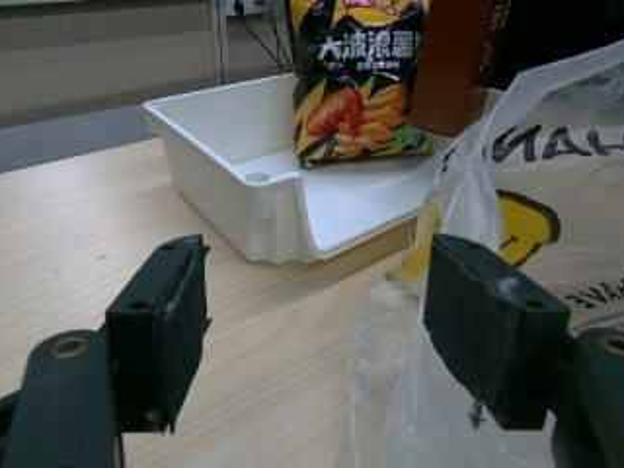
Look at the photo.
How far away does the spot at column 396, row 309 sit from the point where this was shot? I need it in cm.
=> 26.8 cm.
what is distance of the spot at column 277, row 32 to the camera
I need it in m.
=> 1.564 m.
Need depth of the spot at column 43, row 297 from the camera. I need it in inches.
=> 10.9 in.
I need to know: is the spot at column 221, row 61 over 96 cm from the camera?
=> Yes.
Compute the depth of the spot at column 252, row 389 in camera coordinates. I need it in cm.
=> 23.0 cm.
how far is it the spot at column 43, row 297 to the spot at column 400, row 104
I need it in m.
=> 0.339 m.
